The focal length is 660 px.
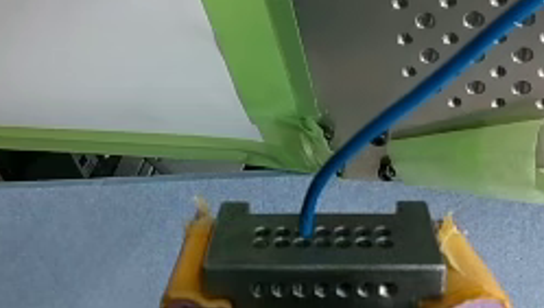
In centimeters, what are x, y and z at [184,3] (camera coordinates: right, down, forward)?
(-4.2, -7.2, 31.9)

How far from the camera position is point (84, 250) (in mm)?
473

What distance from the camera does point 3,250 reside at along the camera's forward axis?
0.487m

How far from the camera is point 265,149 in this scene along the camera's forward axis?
39.8 cm

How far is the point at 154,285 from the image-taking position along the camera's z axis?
1.583ft

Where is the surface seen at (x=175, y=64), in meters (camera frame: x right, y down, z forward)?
(-0.051, -0.048, 0.357)

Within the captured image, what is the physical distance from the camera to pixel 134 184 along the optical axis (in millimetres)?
431

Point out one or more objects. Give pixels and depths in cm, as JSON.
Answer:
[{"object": "flat blue sheet", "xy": [9, 287], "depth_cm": 51.0}]

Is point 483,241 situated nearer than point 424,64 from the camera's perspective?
No

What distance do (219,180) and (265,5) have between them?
145mm

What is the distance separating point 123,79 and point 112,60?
15 mm

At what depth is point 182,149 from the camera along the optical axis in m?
0.423

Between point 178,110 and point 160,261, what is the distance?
0.128m

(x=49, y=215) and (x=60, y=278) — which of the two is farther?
(x=60, y=278)

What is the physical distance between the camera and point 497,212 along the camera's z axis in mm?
401

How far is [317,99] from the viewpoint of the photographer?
0.345 m

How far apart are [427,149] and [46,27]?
21.5 cm

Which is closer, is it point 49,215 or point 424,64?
point 424,64
